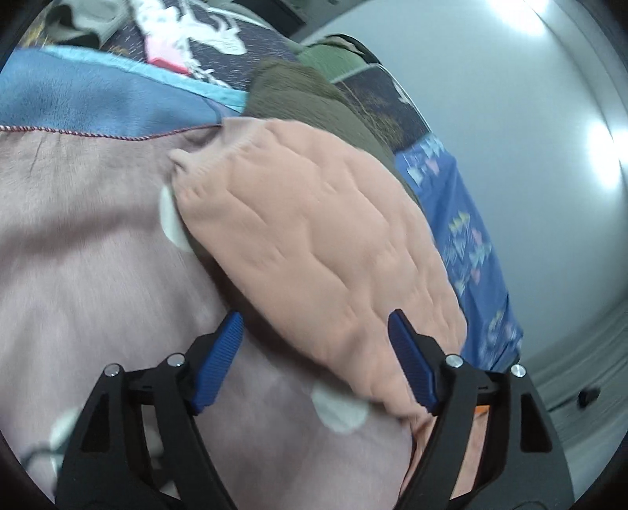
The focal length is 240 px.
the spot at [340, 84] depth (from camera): 92.5 centimeters
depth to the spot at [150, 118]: 12.8 centimeters
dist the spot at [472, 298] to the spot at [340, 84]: 120.6 centimeters
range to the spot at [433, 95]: 97.3 centimeters
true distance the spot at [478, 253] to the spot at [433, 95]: 84.9 centimeters
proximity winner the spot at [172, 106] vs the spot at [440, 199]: the spot at [172, 106]
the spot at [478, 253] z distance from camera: 98.1 centimeters
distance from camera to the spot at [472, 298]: 100.1 centimeters
